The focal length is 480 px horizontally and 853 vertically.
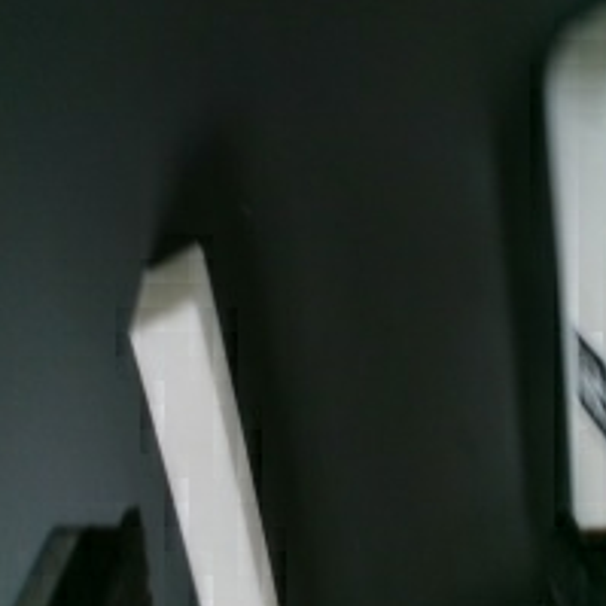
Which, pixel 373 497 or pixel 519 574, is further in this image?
pixel 519 574

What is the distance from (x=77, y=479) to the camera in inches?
7.39

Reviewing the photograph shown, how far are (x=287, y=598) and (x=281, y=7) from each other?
5.47 inches

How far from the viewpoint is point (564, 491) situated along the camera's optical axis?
0.728ft

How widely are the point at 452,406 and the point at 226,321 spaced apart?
0.097 m

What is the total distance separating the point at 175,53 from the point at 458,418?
139 mm

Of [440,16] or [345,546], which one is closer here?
[440,16]

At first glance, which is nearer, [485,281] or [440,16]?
[440,16]

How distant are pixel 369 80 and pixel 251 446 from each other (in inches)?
3.63

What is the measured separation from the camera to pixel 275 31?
16.2cm

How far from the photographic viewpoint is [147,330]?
0.153 meters

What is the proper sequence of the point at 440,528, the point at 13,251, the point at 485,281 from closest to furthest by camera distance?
1. the point at 13,251
2. the point at 485,281
3. the point at 440,528

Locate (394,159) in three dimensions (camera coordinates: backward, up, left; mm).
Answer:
(-177, 30, -34)

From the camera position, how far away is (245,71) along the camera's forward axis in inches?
6.44

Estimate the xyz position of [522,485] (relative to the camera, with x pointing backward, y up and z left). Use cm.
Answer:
(-21.7, -4.7, -10.0)

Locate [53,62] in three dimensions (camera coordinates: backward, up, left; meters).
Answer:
(-0.156, 0.043, 0.079)

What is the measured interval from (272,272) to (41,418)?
0.297 feet

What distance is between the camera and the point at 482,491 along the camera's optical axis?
21.5 cm

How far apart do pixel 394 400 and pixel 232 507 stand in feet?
0.233

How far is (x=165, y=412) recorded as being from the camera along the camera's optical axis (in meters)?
0.160

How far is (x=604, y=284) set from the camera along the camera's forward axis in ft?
0.576

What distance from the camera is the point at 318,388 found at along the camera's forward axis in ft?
0.634

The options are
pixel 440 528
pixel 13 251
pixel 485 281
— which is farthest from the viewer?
pixel 440 528
